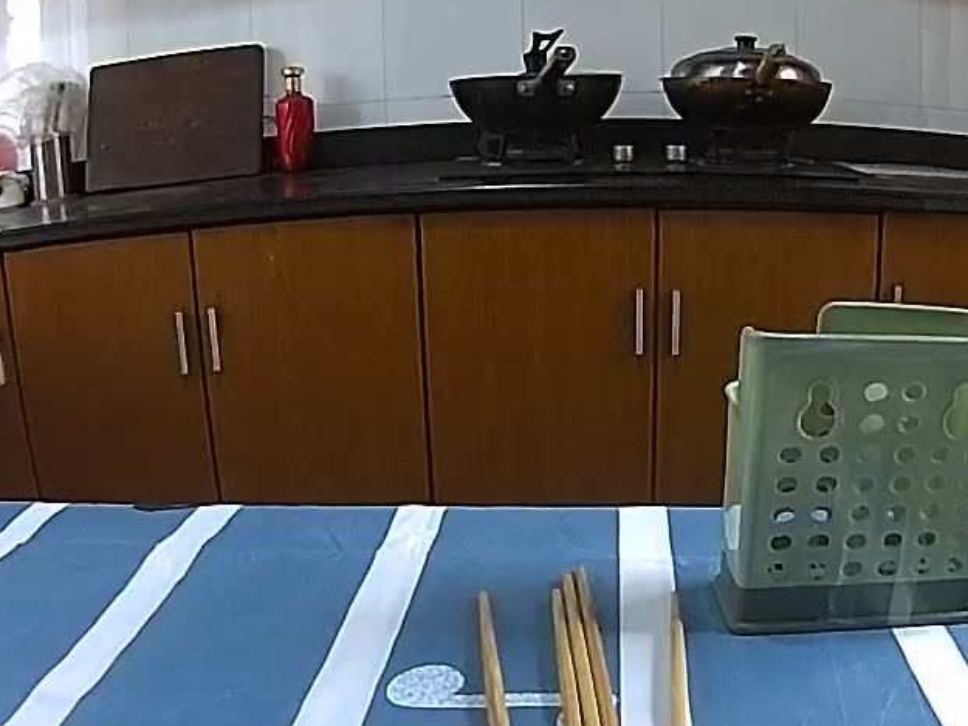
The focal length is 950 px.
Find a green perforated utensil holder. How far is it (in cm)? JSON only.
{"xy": [868, 431], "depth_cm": 40.3}
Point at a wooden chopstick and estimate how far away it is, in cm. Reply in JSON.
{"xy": [497, 717], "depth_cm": 37.5}
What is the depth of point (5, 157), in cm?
183.0
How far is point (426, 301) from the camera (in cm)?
151.3
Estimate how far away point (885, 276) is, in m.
1.525
